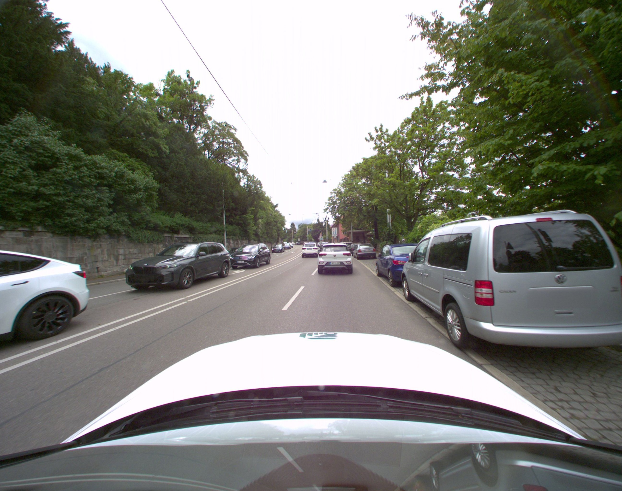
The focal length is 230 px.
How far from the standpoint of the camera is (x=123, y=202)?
1290cm

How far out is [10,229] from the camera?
862 centimetres

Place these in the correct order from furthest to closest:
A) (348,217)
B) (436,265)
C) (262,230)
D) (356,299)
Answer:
(262,230) > (348,217) > (356,299) > (436,265)

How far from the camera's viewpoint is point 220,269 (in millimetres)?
10945

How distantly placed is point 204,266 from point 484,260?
9.57 meters

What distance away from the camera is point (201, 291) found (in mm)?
7887

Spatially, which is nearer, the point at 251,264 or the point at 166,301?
the point at 166,301

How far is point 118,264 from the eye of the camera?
12.9 m

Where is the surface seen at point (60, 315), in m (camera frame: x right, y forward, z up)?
(-4.63, 4.22, -1.28)

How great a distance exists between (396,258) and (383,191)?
31.6ft

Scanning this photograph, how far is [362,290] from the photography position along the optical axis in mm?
7559

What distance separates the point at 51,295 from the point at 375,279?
9.04m

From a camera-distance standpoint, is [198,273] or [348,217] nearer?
[198,273]

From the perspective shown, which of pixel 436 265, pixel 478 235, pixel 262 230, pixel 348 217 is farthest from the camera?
pixel 262 230

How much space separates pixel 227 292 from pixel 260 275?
12.9 ft

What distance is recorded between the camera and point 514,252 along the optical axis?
9.26 ft

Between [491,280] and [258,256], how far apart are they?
584 inches

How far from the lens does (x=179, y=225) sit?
1751cm

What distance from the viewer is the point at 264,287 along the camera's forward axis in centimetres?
836

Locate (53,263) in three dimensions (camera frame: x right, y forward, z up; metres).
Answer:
(-4.89, 4.35, -0.36)

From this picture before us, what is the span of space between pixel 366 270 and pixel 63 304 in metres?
11.4

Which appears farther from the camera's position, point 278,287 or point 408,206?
point 408,206

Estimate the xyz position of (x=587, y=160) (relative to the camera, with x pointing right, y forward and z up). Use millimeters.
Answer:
(5683, 4853, 1714)
